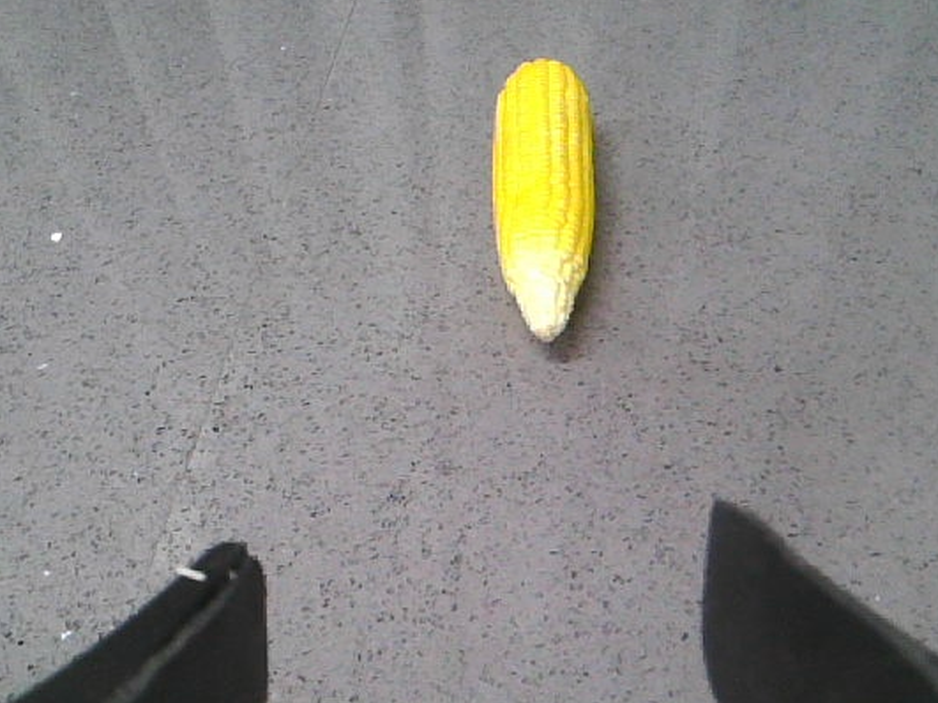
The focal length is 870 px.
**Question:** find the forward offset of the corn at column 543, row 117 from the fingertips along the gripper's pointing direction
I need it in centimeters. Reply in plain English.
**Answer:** Looks like 33.6 centimeters.

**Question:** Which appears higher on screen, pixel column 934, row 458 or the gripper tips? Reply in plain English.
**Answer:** Pixel column 934, row 458 is higher in the camera image.

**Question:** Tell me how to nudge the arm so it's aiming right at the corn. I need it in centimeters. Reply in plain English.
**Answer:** Move the gripper 2.8 centimeters right and 3.4 centimeters up.

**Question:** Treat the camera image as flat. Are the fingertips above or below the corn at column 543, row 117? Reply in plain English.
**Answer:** In the camera image, the fingertips are below the corn at column 543, row 117.

